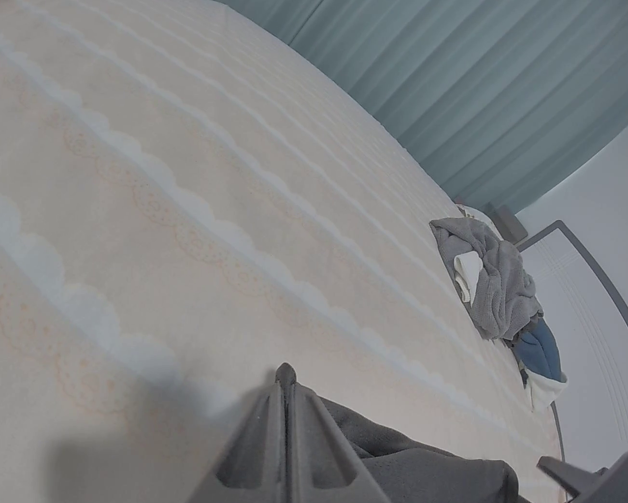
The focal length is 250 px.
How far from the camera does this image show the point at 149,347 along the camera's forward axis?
0.076 metres

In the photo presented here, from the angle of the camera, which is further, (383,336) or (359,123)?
(359,123)

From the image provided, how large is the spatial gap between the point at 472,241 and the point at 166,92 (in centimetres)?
51.0

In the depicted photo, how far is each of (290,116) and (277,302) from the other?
0.269 m

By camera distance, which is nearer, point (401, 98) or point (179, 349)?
point (179, 349)

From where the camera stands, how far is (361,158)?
16.17 inches

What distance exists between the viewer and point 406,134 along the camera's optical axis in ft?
4.343

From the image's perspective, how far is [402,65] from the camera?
110.7 cm

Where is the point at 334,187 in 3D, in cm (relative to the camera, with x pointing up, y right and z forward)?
(6.6, 2.2, 25.9)

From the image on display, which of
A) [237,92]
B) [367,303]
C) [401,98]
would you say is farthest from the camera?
[401,98]

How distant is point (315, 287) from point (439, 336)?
0.170 m

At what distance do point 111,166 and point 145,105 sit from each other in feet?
0.246

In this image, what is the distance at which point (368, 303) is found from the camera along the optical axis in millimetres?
184

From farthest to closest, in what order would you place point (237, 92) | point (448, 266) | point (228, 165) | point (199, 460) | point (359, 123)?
1. point (359, 123)
2. point (448, 266)
3. point (237, 92)
4. point (228, 165)
5. point (199, 460)

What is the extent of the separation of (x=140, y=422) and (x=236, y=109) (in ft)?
0.838

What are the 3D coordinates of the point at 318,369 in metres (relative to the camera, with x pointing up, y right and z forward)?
(-0.061, 0.003, 0.122)

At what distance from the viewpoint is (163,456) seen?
58 millimetres

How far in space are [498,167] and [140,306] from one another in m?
1.774

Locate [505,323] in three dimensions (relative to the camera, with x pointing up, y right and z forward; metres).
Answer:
(-0.111, 0.310, 0.343)

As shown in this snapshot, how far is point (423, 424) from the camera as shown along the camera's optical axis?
152mm

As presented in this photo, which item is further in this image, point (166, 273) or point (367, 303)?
point (367, 303)

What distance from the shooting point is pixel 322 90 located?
1.986 ft

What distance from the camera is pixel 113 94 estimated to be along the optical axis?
125mm
